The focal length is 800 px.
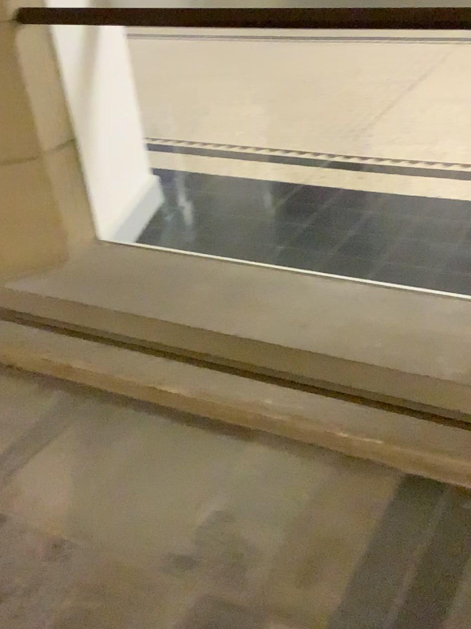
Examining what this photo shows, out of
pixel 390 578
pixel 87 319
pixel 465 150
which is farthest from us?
pixel 465 150

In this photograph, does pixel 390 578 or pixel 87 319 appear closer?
pixel 390 578

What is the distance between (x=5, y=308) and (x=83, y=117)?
2.33ft

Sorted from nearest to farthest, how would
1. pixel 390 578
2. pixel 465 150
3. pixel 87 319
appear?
pixel 390 578, pixel 87 319, pixel 465 150

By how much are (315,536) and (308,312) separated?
772mm

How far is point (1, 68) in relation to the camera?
244 centimetres

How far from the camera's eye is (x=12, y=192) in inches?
104

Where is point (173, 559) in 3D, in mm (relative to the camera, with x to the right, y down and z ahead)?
(-137, 541, 1758)

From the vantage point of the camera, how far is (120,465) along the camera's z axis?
2.05m

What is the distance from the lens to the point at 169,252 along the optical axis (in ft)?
9.19

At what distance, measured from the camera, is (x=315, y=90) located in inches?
181

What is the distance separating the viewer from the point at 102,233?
2946 mm

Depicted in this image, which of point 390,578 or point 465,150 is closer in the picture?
point 390,578

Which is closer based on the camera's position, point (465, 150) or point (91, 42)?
point (91, 42)

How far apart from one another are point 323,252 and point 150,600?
157 cm

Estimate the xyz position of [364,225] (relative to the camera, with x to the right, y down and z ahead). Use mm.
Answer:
(499, -343, 3078)

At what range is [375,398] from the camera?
217 cm

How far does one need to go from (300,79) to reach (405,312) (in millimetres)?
2844

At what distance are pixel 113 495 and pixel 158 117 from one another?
3099mm

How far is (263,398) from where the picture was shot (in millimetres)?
2119

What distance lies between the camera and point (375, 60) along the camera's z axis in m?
4.84

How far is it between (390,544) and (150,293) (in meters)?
1.20

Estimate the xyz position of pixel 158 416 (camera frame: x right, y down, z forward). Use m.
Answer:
(-0.21, 0.28, 2.22)
